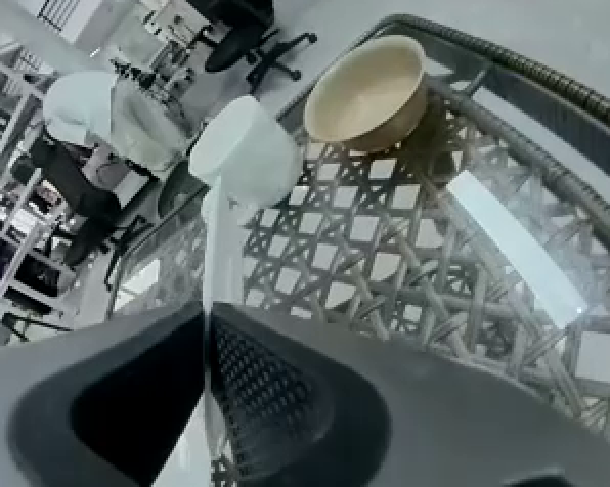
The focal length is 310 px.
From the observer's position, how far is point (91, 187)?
5.920ft

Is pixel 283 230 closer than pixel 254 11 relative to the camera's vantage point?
Yes

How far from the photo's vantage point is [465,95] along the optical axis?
0.788ft

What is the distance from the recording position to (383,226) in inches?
9.93

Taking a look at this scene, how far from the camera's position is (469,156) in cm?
22.4

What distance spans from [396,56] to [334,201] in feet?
0.461

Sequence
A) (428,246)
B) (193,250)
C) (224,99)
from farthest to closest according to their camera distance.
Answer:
(224,99)
(193,250)
(428,246)

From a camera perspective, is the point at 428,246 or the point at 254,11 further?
the point at 254,11

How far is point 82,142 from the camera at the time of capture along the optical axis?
137.7 centimetres

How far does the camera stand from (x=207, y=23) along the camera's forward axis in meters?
3.424

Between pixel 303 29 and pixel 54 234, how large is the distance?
2.591 m

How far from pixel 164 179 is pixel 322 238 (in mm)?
1773

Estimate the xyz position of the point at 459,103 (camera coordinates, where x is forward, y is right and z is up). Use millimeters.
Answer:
(242, 134, 107)

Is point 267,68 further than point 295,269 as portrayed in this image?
Yes

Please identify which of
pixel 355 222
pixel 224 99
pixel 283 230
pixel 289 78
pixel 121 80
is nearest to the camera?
pixel 355 222

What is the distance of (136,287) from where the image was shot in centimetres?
45.6

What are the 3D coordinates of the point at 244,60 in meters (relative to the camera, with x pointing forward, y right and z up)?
(2.466, -0.486, 1.658)

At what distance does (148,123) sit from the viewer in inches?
60.20

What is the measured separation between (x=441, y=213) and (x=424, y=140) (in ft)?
0.228

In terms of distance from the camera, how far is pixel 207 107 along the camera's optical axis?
8.781ft

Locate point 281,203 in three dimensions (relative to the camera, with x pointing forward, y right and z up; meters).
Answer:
(0.339, -0.025, 0.043)

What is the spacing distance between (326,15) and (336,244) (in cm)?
240.5

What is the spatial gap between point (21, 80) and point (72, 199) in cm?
106.1
